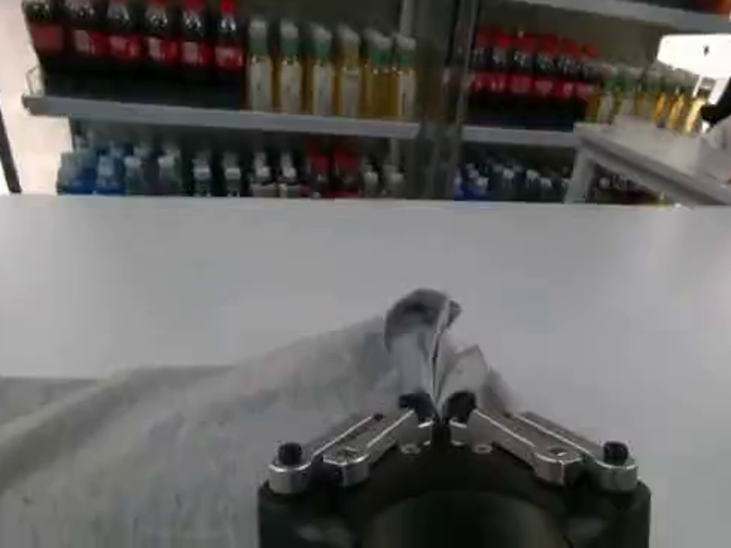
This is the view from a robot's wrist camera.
Can you tell how far the spot at pixel (40, 502) is from the camera?
~21.3cm
Is the spot at pixel (500, 81) more in the foreground than the spot at pixel (398, 209)? Reply YES or NO.
NO
Tell me if the spot at pixel (713, 64) is farther away than the spot at pixel (630, 128). Reply YES or NO.
YES
If I'm looking through this camera, how far away is the spot at pixel (676, 225)?
~61.5cm
